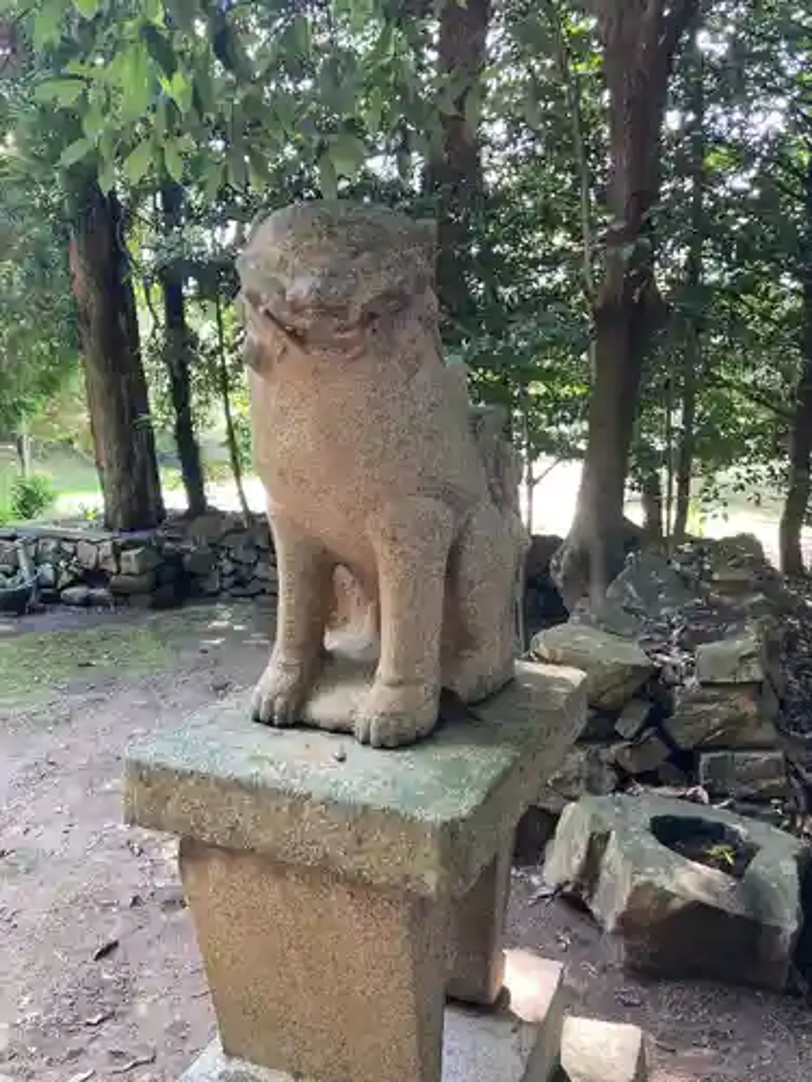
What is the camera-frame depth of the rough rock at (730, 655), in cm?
306.2
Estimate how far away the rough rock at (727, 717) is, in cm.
302.0
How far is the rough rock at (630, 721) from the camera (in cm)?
305.9
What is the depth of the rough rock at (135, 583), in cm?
620.3
